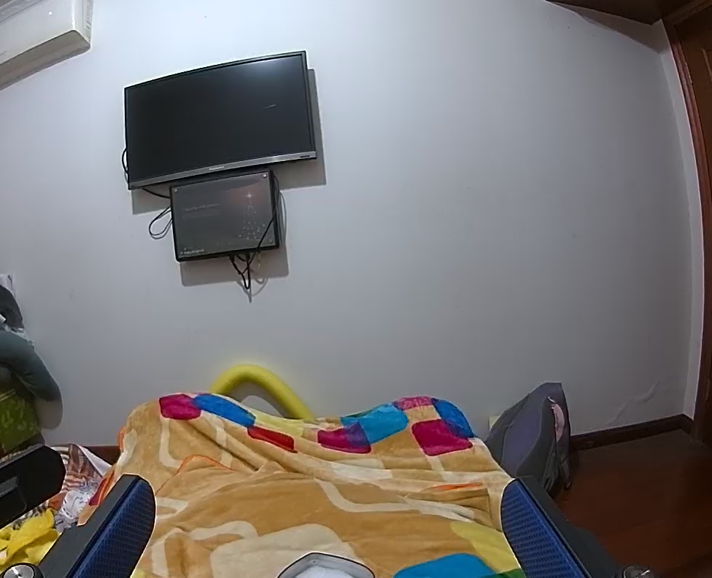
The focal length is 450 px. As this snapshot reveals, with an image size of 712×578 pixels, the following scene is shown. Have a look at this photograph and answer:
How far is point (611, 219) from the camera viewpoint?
1684 mm

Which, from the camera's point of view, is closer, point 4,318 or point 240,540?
point 240,540

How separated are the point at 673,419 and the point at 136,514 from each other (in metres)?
2.419

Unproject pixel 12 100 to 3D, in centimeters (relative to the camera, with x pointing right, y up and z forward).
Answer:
(-156.8, 98.0, 153.8)

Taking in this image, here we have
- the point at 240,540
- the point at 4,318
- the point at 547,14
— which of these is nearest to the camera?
the point at 240,540

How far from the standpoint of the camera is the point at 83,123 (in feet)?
5.152

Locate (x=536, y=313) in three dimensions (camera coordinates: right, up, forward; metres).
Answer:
(0.719, -0.077, 1.698)

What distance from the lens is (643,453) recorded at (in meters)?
1.642

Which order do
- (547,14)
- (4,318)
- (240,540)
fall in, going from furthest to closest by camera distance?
(547,14) → (4,318) → (240,540)

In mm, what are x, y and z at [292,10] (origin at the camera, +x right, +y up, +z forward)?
(-227, 1150, 1576)

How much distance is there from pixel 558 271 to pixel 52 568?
1853 mm

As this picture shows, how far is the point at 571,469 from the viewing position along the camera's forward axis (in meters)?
1.601

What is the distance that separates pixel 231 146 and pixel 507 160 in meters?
1.031

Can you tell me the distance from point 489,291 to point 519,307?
14.0 cm

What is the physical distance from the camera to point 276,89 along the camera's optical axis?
152.9cm

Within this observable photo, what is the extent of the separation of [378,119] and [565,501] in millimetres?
1567

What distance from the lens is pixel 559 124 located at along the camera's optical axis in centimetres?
164.7

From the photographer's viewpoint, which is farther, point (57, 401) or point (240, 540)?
point (57, 401)

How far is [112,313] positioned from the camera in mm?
1633

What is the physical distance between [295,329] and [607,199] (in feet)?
4.596

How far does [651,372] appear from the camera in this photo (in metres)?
1.752

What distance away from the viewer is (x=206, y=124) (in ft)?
5.006

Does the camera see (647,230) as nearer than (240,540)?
No
